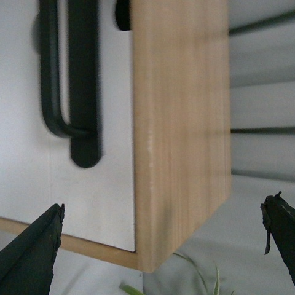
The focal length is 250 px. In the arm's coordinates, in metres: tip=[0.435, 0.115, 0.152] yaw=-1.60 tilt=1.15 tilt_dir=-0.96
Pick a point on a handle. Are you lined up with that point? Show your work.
Handle: at (84, 79)
Spot straight below the gripper: (106, 200)
Error right in the image ≈ 0.029 m, after correcting for the viewing angle (in raw pixels, the point is left of the landing spot)
Error up in the image ≈ 0.071 m
Image right, in the arm's axes = (cos(yaw), sin(yaw)) = (cos(-1.60), sin(-1.60)) = (-0.029, -1.000)
Image up, in the arm's axes = (-sin(yaw), cos(yaw)) = (1.000, -0.029)
Move = error right · image right + error up · image up = 0.029 · (-0.029, -1.000) + 0.071 · (1.000, -0.029) = (0.070, -0.031) m
Goal = tip + move = (0.435, 0.115) + (0.070, -0.031) = (0.505, 0.084) m
Distance to move = √(0.070² + (-0.031)²) = 0.077 m
Lined up (within 0.02 m)? 0.077 ≥ 0.02, so no
